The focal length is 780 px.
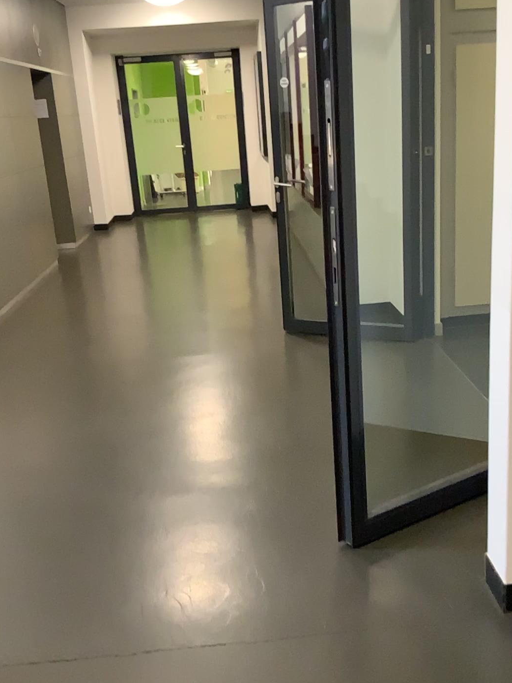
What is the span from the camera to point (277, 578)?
264cm

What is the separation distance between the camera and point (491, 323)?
2.21m

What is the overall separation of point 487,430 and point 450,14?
1638 mm

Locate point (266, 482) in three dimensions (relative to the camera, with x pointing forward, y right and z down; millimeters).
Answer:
(3357, 46, 605)

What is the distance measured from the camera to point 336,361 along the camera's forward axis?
2573 mm

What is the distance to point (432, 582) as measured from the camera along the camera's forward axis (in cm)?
254

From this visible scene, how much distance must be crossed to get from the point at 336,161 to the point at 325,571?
1359 mm

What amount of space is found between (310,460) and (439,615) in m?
1.27

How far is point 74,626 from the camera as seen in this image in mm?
2475

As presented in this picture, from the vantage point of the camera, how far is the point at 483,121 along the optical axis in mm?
2926

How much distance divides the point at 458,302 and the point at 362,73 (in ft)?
6.60

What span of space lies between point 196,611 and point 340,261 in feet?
3.95

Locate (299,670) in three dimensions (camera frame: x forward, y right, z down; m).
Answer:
(2.19, 0.12, 0.92)

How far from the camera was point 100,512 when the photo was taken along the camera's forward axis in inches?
126

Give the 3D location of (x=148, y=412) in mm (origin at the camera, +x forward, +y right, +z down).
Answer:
(4255, -579, 384)

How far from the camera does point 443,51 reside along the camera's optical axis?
3.01m

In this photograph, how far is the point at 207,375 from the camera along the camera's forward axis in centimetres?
479
